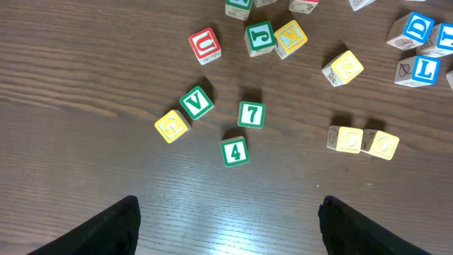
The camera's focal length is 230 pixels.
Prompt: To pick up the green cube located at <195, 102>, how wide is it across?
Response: ~0.030 m

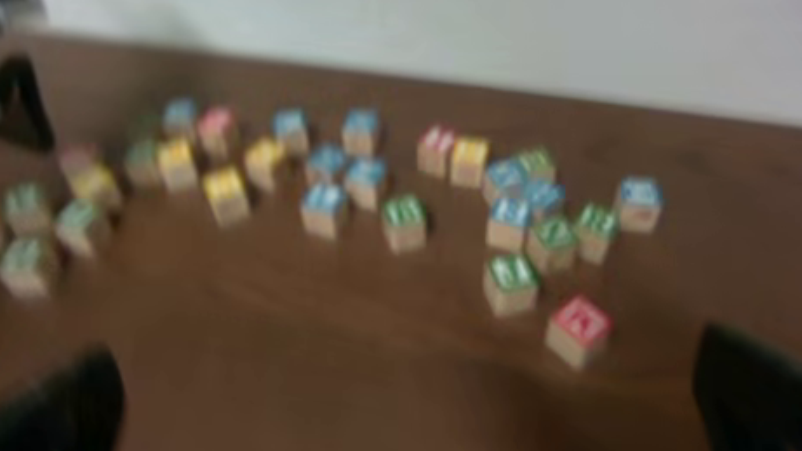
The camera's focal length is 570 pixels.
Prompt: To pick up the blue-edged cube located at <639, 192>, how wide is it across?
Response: ~0.034 m

